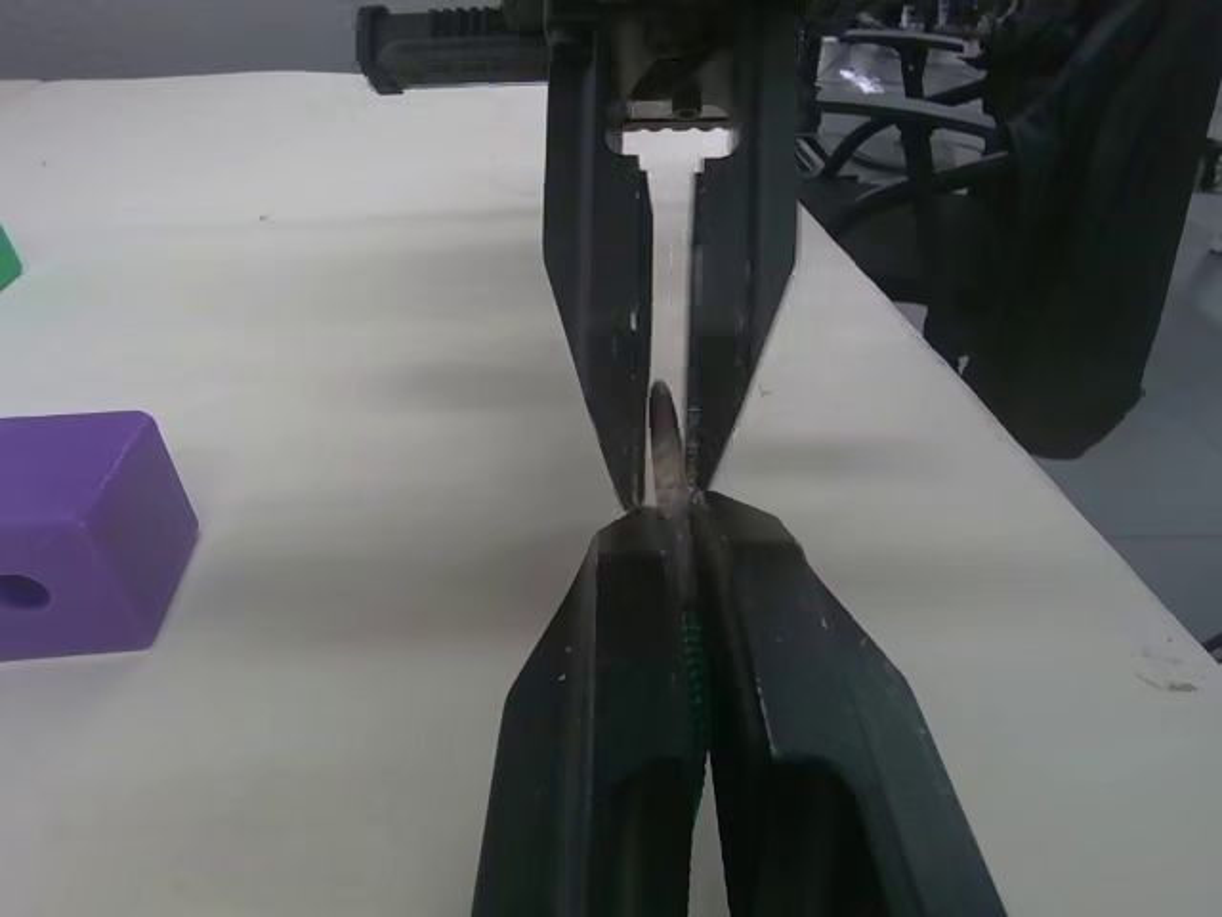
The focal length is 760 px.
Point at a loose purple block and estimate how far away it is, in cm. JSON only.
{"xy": [77, 537], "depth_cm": 11.1}
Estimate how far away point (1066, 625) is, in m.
0.130
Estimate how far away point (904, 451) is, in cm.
17.1
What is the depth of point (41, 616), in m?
0.117
